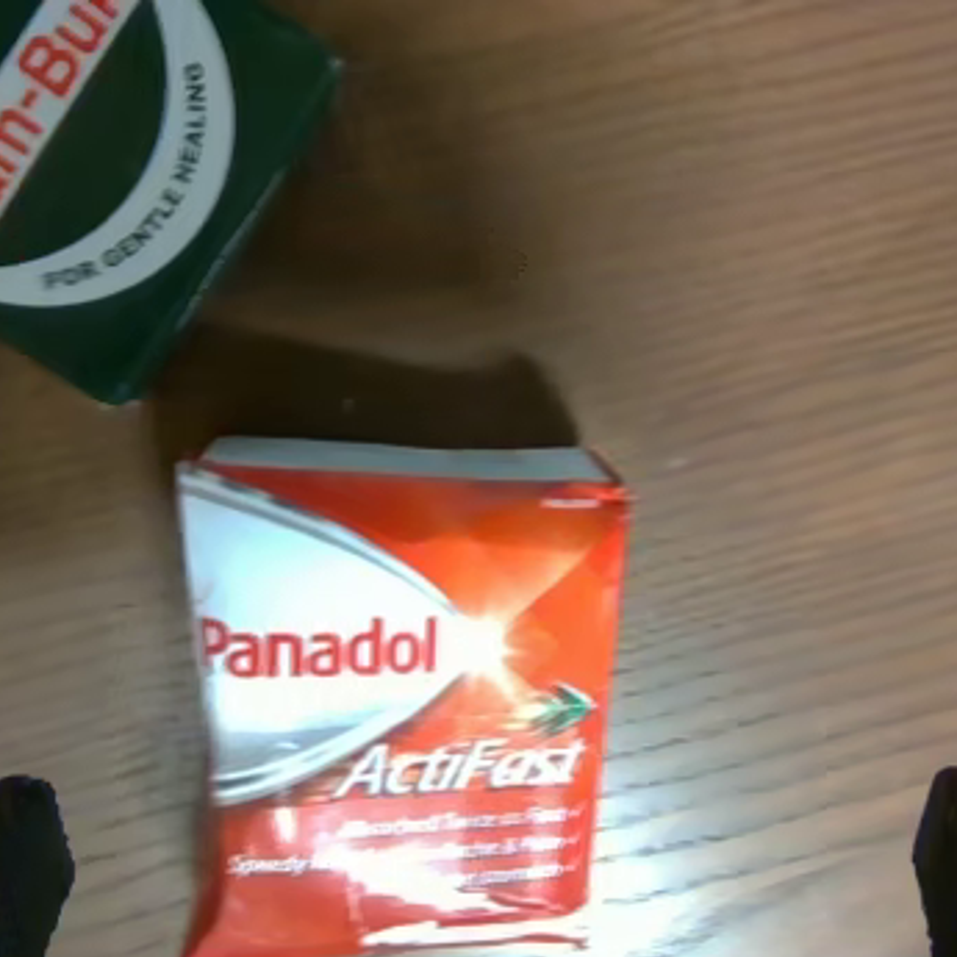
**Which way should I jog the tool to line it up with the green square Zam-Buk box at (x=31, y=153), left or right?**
left

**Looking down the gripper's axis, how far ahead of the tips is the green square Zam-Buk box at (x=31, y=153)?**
6.7 centimetres

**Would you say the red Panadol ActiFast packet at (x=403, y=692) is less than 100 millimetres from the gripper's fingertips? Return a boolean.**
true

